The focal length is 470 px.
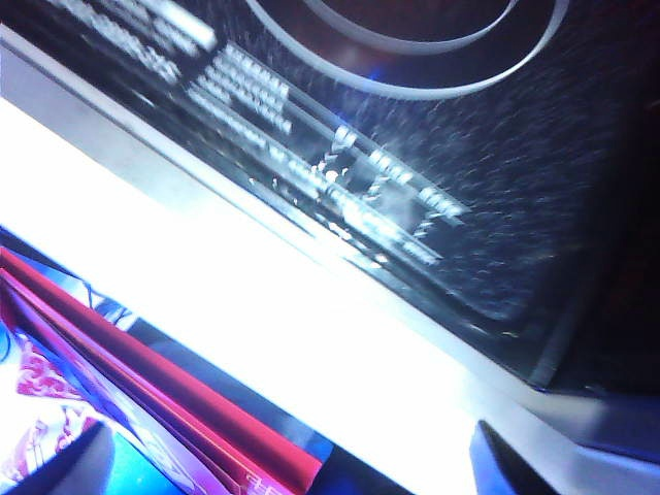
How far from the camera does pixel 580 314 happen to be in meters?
0.181

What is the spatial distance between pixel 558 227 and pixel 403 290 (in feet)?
0.229

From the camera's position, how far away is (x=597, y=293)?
182 mm

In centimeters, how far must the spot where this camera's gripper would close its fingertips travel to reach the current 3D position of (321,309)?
9.0

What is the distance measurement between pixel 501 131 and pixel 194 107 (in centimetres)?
12.4

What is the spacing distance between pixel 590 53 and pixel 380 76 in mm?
98

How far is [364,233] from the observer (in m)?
0.182

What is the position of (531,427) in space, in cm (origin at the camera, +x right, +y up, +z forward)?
(8.0, -7.4, 19.3)

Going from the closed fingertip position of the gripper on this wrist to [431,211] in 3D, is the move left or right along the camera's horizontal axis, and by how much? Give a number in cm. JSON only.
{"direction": "right", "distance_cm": 4.7}

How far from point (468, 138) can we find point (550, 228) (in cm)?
4.9

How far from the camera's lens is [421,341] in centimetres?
18.6

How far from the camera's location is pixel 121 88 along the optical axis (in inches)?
7.01

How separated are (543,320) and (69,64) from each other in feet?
0.679

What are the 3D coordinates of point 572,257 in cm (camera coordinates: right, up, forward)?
(9.6, -0.5, 19.1)

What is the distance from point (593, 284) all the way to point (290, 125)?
0.440 ft

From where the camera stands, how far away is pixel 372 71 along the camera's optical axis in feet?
0.630

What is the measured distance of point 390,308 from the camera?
0.184m

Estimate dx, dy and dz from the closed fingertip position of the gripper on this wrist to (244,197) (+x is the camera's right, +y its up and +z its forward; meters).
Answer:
(-0.026, 0.056, 0.085)

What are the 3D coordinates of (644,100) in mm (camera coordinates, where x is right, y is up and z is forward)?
(136, 64, 208)

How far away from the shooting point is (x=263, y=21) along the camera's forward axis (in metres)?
0.188

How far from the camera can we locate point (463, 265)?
0.606 feet
